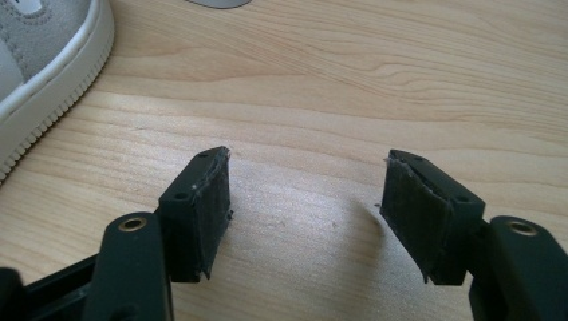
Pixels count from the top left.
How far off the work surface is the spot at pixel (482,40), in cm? Its height is 0.0 cm.
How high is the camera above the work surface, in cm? It's 10.3 cm up.
